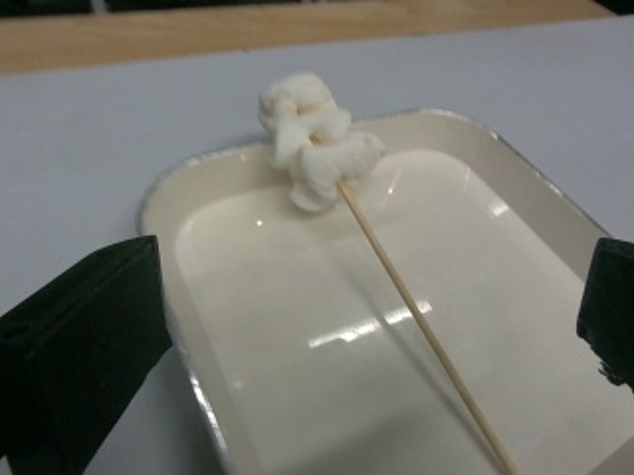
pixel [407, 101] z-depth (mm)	229
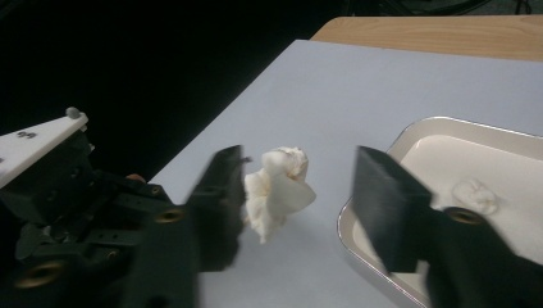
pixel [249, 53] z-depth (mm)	1021
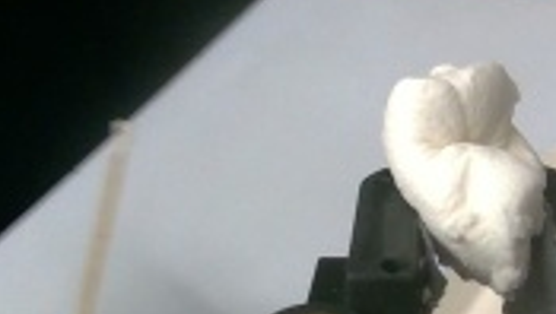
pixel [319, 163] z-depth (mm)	388
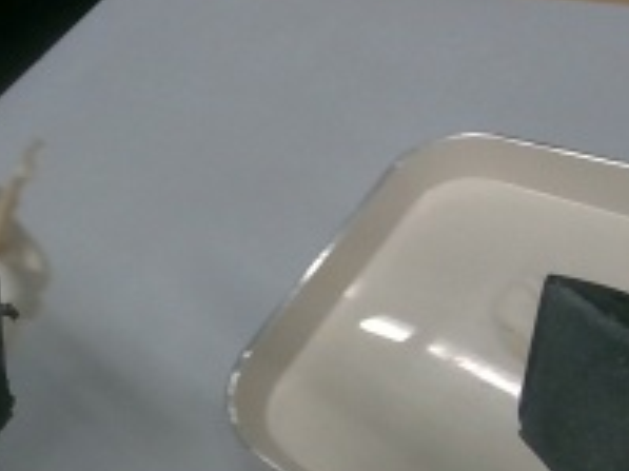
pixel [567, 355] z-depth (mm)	96
